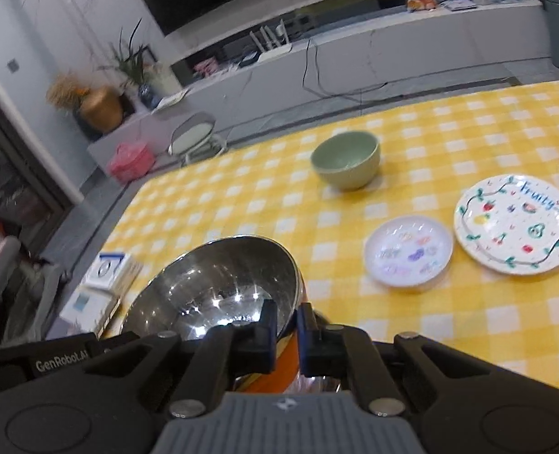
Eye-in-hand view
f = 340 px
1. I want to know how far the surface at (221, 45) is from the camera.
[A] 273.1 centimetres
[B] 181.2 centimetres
B
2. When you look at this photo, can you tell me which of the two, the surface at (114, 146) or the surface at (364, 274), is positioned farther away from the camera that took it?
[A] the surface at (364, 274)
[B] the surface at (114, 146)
B
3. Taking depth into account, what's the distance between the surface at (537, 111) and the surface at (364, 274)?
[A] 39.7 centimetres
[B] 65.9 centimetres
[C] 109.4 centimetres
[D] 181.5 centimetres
A
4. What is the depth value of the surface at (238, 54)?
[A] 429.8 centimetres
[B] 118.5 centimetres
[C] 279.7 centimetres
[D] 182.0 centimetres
D
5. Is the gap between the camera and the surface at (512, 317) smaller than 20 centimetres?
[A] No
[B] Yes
A
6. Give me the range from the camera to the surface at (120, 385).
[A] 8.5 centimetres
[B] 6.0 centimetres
B
